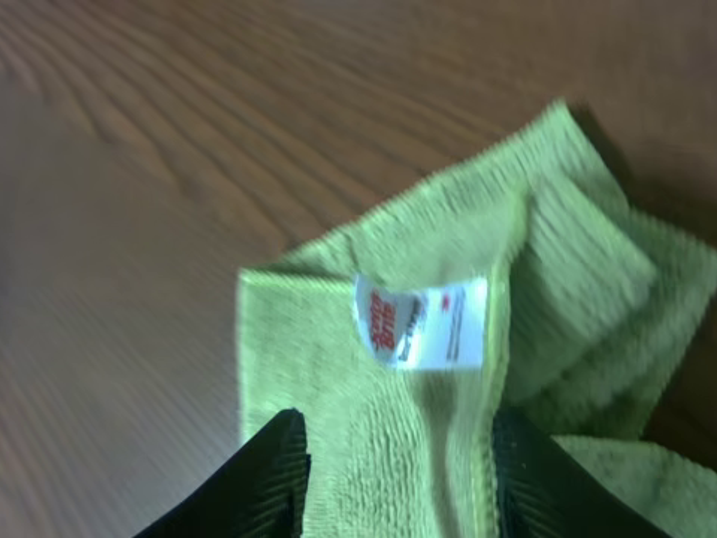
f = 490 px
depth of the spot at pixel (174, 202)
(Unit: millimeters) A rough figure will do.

255 mm.

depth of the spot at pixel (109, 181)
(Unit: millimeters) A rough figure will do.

283 mm.

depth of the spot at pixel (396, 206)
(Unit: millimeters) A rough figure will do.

195 mm.

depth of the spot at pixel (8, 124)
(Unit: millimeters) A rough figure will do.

347 mm.

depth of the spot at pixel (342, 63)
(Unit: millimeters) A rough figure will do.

223 mm.

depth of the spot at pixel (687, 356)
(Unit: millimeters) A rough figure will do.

139 mm.

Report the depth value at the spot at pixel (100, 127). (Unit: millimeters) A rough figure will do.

297 mm.

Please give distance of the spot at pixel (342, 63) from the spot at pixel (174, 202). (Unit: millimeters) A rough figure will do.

111 mm.

